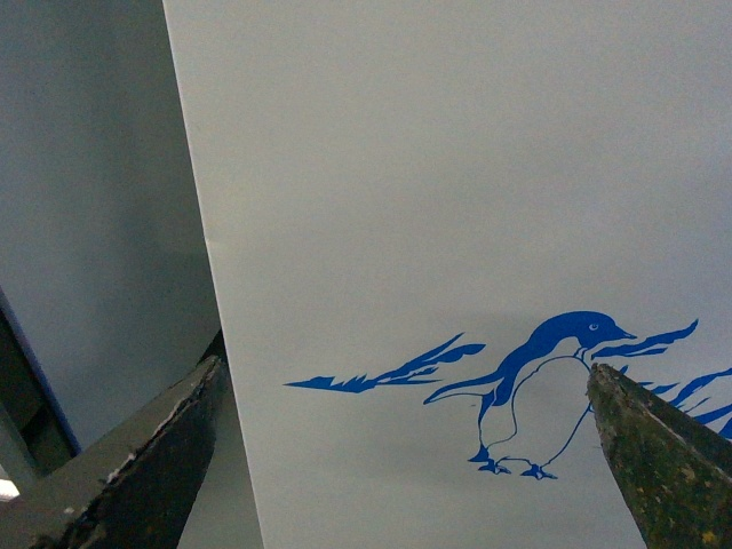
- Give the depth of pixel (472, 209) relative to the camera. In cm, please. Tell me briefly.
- About 19.7 centimeters.
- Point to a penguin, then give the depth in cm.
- (538, 389), 24.2 centimeters
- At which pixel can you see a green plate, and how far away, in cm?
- There isn't a green plate in this view.
